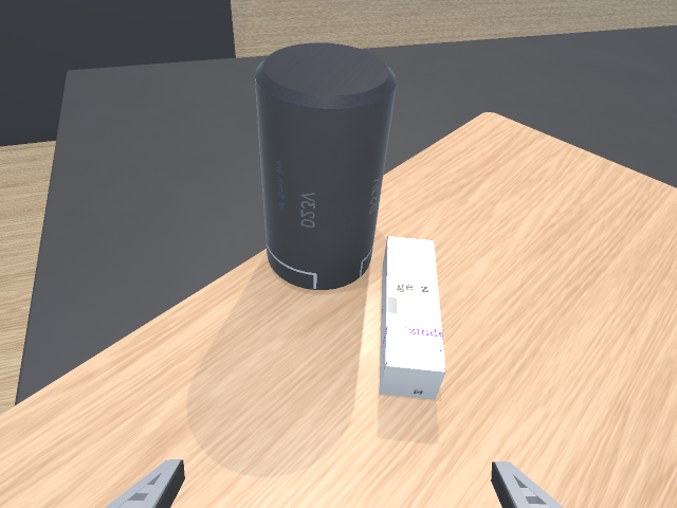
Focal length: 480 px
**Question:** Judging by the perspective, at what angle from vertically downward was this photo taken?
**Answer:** 46°.

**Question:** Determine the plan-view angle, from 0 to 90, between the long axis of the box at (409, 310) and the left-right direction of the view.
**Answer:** 85°.

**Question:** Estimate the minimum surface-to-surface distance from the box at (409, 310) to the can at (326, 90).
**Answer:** 8 mm.

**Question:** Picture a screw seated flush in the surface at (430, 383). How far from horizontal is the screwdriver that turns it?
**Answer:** 0°.

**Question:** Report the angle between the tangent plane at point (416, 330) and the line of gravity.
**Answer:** 90°.

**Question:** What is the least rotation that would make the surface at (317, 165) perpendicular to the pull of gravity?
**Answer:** 90°.

